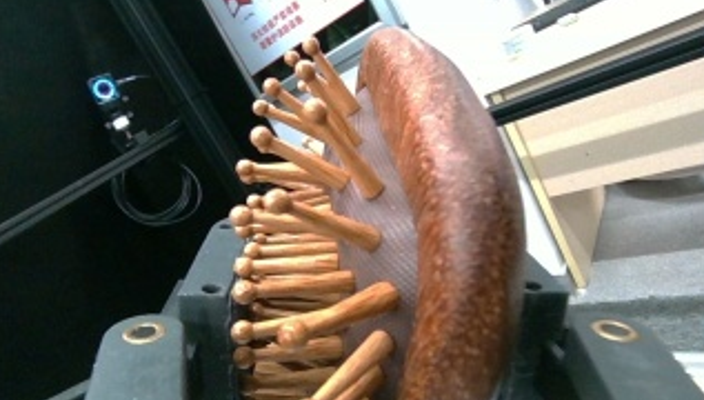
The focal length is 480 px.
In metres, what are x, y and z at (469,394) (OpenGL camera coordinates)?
(0.015, -0.025, -0.062)

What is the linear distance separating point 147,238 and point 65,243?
23.5 cm

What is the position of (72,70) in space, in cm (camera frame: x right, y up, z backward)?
(-76.9, 35.8, -127.3)

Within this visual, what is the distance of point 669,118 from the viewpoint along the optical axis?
1203 mm

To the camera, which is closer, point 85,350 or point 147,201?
point 85,350

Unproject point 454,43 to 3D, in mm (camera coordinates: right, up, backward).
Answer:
(261, 405, -1295)

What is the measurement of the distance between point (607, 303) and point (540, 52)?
0.73 m

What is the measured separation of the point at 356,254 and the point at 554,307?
3.4 centimetres

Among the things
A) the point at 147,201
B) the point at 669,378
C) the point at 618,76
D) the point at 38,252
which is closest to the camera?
the point at 669,378

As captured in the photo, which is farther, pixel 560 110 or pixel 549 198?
pixel 549 198

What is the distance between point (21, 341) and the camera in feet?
3.56

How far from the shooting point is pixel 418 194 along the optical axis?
0.07 meters

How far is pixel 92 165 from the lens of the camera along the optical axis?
50.58 inches

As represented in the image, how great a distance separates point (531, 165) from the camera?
4.614ft

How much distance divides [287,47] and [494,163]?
5.036ft

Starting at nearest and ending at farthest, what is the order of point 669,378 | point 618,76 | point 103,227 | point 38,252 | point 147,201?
1. point 669,378
2. point 618,76
3. point 38,252
4. point 103,227
5. point 147,201

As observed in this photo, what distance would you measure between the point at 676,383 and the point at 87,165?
143.8 centimetres

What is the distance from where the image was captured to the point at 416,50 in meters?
0.08

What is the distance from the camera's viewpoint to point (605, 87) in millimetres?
909

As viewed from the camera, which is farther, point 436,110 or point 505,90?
point 505,90

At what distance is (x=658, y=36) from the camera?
1.03m

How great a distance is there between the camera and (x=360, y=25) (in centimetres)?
137.6

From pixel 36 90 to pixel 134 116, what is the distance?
0.859 ft
